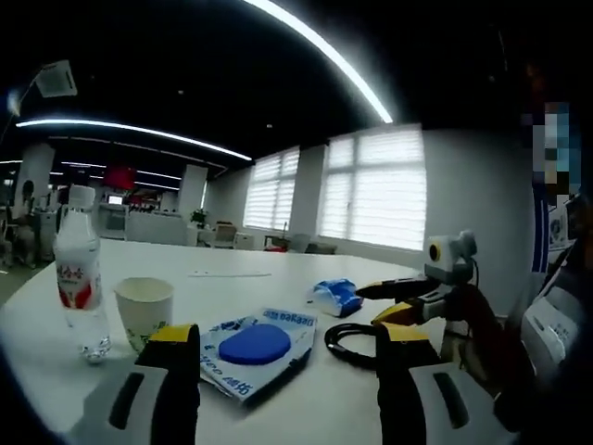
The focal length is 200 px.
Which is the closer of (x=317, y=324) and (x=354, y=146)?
(x=317, y=324)

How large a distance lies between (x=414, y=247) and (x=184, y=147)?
5.360m

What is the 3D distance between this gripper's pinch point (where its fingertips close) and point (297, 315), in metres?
0.207

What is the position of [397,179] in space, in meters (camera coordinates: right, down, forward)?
(1.402, -0.749, 2.259)

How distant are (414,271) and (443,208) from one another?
114.9cm

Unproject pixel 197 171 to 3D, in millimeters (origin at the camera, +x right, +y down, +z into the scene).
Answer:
(-2893, -1963, 5329)

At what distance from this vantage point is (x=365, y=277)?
2.806ft

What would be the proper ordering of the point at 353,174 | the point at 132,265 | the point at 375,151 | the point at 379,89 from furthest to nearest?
the point at 353,174 > the point at 375,151 > the point at 379,89 > the point at 132,265

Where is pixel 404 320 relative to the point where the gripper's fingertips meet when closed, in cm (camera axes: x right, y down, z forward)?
(12.9, 4.5, 5.7)

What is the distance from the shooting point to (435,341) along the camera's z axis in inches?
10.01

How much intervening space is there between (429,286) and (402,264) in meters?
2.212

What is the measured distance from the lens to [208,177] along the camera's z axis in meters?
6.490

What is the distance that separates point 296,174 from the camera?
12.055ft

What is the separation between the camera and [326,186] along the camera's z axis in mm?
3132

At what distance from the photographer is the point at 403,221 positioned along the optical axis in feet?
7.136

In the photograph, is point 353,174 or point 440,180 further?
point 353,174

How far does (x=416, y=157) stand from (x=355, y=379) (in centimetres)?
272.9

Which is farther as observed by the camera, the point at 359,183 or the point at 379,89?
the point at 359,183

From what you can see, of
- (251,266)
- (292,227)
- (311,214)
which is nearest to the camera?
(251,266)

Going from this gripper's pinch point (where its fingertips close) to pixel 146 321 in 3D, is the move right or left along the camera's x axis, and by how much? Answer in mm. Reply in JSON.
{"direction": "left", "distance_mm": 132}

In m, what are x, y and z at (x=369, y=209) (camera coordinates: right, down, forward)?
(1.063, -0.371, 2.550)

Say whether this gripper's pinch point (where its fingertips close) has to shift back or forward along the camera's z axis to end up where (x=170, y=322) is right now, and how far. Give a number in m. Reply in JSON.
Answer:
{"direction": "forward", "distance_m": 0.041}

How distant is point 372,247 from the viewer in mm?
2452

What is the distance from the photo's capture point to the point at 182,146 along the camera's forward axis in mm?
4144

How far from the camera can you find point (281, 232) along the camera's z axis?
3.855 m

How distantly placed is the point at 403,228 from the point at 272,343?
2408 mm

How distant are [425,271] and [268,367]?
0.271 m
